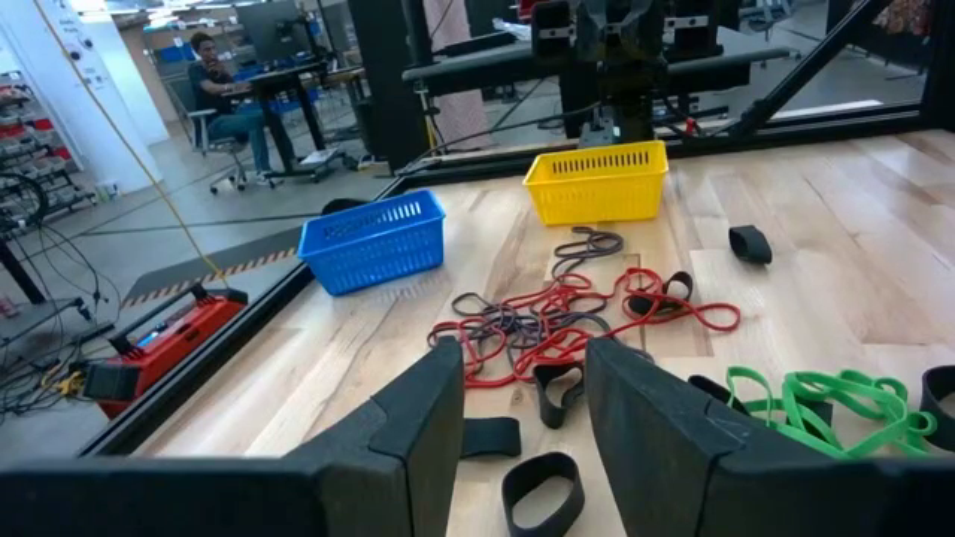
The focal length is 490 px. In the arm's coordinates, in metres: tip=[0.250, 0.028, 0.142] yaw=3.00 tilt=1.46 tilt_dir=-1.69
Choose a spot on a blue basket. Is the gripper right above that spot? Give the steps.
Blue basket: pixel (373, 243)
Going straight down, the gripper lands: below the picture
Gap right in the picture ≈ -0.139 m
Gap up in the picture ≈ 0.354 m
Picture right, in the arm's axes = (cos(yaw), sin(yaw)) = (cos(3.00), sin(3.00)) = (-0.990, 0.141)
Picture up, in the arm's axes = (-sin(yaw), cos(yaw)) = (-0.141, -0.990)
Move = gap right * picture right + gap up * picture up = -0.139 * (-0.990, 0.141) + 0.354 * (-0.141, -0.990) = (0.088, -0.370) m
New position = tip + move = (0.250, 0.028) + (0.088, -0.370) = (0.338, -0.342) m
Distance to move = sqrt(0.088^2 + (-0.370)^2) = 0.380 m
Lined up (within 0.02 m)? 0.380 >= 0.02, so no
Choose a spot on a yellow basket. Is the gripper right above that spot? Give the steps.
Yellow basket: pixel (591, 185)
Going straight down, the gripper lands: below the picture
Gap right in the picture ≈ 0.088 m
Gap up in the picture ≈ 0.410 m
Picture right, in the arm's axes = (cos(yaw), sin(yaw)) = (cos(3.00), sin(3.00)) = (-0.990, 0.141)
Picture up, in the arm's axes = (-sin(yaw), cos(yaw)) = (-0.141, -0.990)
Move = gap right * picture right + gap up * picture up = 0.088 * (-0.990, 0.141) + 0.410 * (-0.141, -0.990) = (-0.145, -0.393) m
New position = tip + move = (0.250, 0.028) + (-0.145, -0.393) = (0.105, -0.365) m
Distance to move = sqrt((-0.145)^2 + (-0.393)^2) = 0.419 m
Lined up (within 0.02 m)? 0.419 >= 0.02, so no
